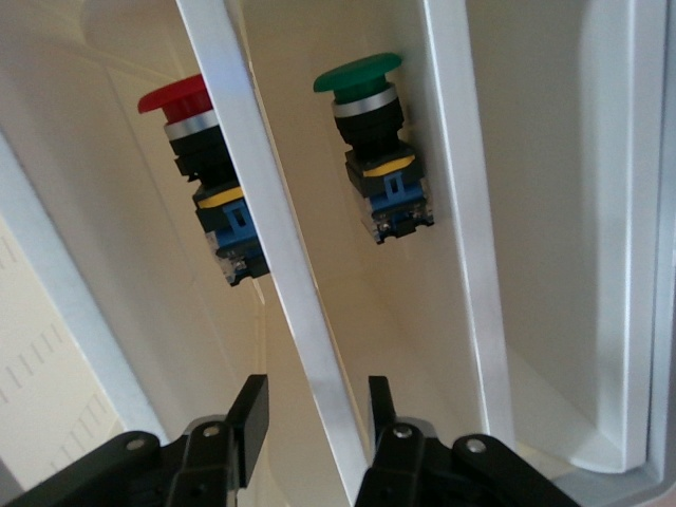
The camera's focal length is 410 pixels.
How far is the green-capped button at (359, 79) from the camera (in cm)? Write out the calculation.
True span ≈ 3.1 cm
Endpoints: (323, 91), (397, 67)
Span in pixels = √((397 - 323)² + (91 - 67)²) = 78 px
Distance = focal length × true span / span in pixels = 410 × 3.1 / 78 = 16.3 cm
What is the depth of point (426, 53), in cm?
12.7
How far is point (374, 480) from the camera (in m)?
0.090
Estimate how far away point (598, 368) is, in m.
0.203
